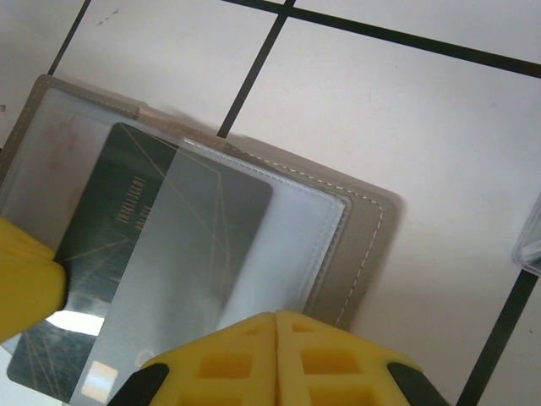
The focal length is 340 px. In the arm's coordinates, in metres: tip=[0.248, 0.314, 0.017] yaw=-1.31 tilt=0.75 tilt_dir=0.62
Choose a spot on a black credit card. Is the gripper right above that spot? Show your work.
Black credit card: at (218, 211)
Where the gripper would land: (285, 326)
Gap right in the picture ≈ -0.017 m
Gap up in the picture ≈ 0.034 m
Picture right, in the arm's axes = (cos(yaw), sin(yaw)) = (cos(-1.31), sin(-1.31)) = (0.258, -0.966)
Picture up, in the arm's axes = (-sin(yaw), cos(yaw)) = (0.966, 0.258)
Move = gap right · picture right + gap up · picture up = -0.017 · (0.258, -0.966) + 0.034 · (0.966, 0.258) = (0.028, 0.025) m
New position = tip + move = (0.248, 0.314) + (0.028, 0.025) = (0.276, 0.339) m
Length of the move = √(0.028² + 0.025²) = 0.038 m
Lined up (within 0.02 m)? 0.038 ≥ 0.02, so no
